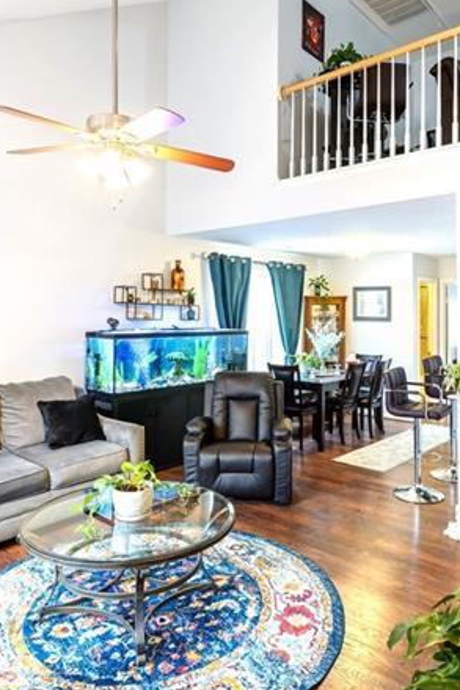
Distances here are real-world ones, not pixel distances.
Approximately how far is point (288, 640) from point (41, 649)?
3.61 ft

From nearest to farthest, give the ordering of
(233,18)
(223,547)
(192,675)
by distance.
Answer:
1. (192,675)
2. (223,547)
3. (233,18)

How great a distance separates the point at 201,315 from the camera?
630 centimetres

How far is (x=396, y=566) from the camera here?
3.08 metres

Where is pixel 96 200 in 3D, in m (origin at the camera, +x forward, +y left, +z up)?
(5.10, 1.31, 1.43)

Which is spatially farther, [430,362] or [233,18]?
[430,362]

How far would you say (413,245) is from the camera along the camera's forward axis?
6.75 meters

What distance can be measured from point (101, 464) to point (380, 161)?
3.19 metres

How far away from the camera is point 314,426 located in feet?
19.5

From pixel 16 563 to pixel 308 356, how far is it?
13.0 ft

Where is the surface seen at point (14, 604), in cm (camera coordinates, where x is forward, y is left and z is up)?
(275, 110, -133)

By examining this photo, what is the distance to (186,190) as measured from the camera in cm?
557

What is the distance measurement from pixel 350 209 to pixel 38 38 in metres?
3.17

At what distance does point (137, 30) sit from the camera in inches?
213

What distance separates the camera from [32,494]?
11.6 ft

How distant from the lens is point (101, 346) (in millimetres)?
4865

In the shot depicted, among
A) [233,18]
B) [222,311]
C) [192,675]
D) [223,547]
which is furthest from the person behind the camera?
[222,311]

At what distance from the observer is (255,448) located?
162 inches

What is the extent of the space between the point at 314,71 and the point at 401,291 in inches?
152

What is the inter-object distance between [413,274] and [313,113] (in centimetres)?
380

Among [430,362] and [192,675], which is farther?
[430,362]

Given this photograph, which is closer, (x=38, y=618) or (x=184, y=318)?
(x=38, y=618)

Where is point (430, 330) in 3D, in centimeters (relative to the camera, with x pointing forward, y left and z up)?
(866, -341, 25)
